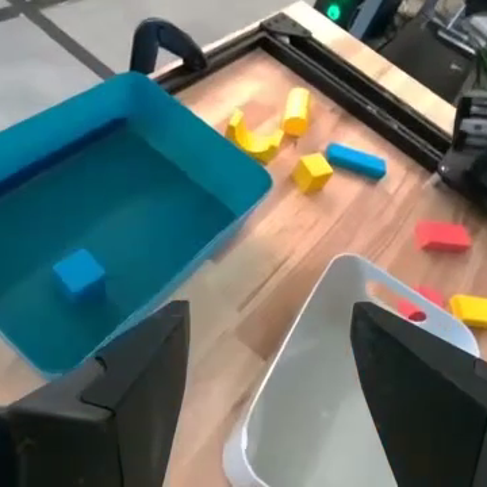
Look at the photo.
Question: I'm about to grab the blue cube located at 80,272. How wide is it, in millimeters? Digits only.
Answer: 30

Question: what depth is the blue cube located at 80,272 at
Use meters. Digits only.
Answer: 0.337

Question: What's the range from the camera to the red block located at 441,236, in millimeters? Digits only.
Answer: 509

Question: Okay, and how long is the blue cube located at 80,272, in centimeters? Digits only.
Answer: 4.2

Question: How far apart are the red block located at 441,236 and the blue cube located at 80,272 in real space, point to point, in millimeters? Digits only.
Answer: 399

